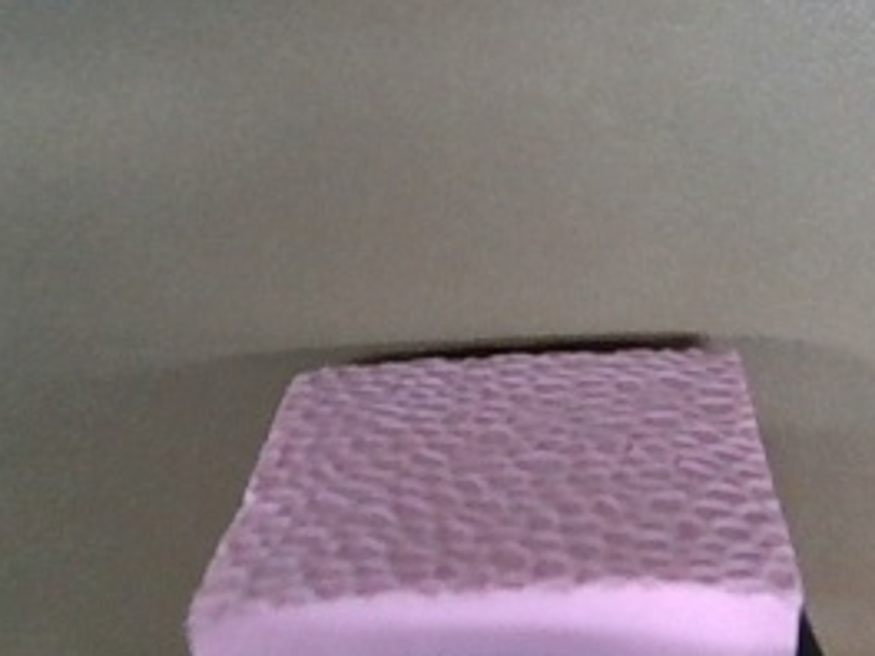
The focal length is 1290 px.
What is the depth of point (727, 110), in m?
0.18
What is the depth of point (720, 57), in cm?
17.5
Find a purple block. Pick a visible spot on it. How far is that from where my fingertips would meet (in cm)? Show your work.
Where the fingertips would meet: pixel (523, 614), depth ≈ 16.4 cm
Purple block: pixel (492, 624), depth ≈ 11.7 cm
Forward = object depth - fingertip depth = 11.7 - 16.4 = -4.7 cm
Right of the fingertips ≈ 0.0 cm
Down from the fingertips ≈ -1.6 cm
Total distance = √(forward² + right² + down²) = √((-4.7)² + 0.0² + (-1.6)²) = 5.0 cm
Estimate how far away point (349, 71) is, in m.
0.17
